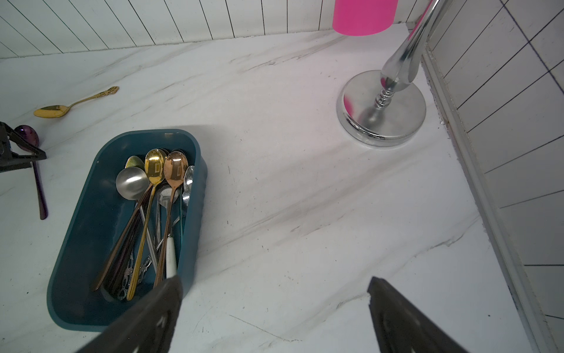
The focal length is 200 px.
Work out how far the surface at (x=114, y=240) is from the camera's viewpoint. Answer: About 31.6 centimetres.
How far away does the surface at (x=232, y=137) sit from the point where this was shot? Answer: About 37.4 centimetres.
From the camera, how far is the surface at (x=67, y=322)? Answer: About 22.2 centimetres.
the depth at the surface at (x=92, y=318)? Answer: About 24.2 centimetres.
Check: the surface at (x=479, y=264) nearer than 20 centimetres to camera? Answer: Nope.
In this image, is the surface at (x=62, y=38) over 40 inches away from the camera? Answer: Nope.
